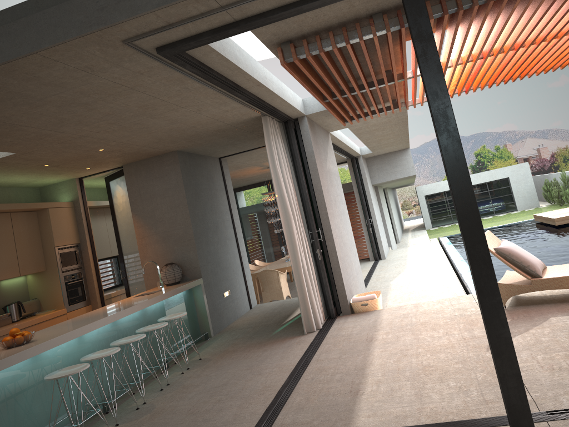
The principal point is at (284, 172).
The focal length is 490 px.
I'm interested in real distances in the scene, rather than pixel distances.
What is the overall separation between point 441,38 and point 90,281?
21.9 ft

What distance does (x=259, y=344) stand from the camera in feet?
20.8

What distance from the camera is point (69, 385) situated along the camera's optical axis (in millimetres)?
4745

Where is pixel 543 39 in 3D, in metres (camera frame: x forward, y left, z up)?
(5.18, -2.73, 1.40)

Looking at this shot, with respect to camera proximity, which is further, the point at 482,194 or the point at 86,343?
the point at 482,194

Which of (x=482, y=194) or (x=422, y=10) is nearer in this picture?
(x=422, y=10)

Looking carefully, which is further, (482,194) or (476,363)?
(482,194)

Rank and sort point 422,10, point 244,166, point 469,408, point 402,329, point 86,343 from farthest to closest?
1. point 244,166
2. point 402,329
3. point 86,343
4. point 469,408
5. point 422,10

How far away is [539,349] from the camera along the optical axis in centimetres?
412

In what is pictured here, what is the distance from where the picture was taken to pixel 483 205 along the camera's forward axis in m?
30.5

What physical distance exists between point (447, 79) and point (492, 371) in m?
3.77

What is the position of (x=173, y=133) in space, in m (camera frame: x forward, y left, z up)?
(6.61, 1.50, 0.52)

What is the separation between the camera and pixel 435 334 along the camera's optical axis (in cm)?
519

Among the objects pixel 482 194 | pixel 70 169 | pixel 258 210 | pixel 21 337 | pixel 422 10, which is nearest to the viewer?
pixel 422 10

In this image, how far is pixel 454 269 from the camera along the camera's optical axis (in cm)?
1137

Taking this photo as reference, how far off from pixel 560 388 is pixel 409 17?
106 inches

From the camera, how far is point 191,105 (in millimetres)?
5457

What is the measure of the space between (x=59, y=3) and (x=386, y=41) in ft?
9.39

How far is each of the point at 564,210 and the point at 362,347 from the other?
12763 mm

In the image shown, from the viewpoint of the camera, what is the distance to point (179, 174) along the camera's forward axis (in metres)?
7.81

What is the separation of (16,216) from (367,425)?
612cm

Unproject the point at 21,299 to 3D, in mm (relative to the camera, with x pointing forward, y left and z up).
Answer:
(7551, 4046, -1963)

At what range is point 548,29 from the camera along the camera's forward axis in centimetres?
493
